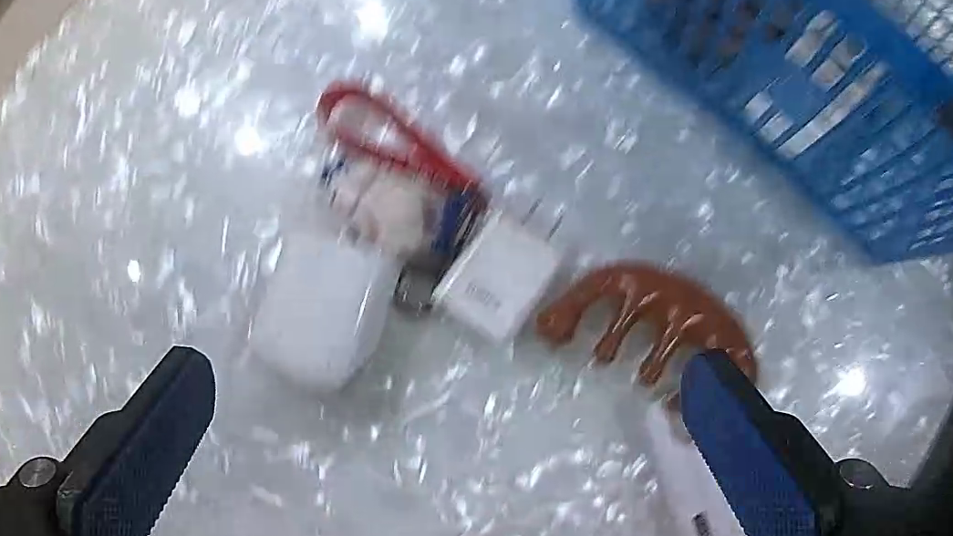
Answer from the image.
> Could you tell me the width of the flat white box, in inches?
1.5
> need width of the rounded white case
Answer in inches.
2.1
> Tell me the distance from the viewpoint to the brown toothed comb. Answer in inches.
8.7
> What is the depth value of the rounded white case, in inches?
8.5
> camera to the flat white box distance pls
Answer in inches.
8.8
